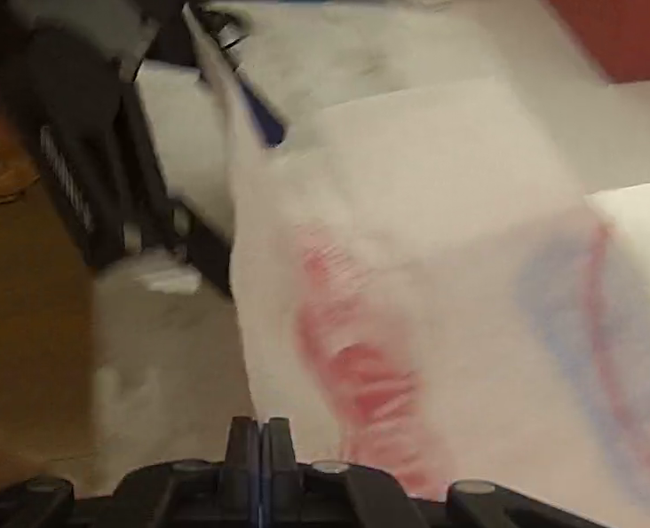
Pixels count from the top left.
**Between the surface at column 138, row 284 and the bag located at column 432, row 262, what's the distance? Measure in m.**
That's roughly 0.139 m.

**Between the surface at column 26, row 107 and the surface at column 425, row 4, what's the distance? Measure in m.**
That's roughly 0.300 m.

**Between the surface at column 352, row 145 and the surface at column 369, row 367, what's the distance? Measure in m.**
That's roughly 0.129 m.

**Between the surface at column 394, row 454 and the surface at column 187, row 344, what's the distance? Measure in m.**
That's roughly 0.104 m.

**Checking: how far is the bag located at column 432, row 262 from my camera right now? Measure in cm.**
About 30.1 cm.

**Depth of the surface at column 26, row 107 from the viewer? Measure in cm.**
About 20.2 cm.

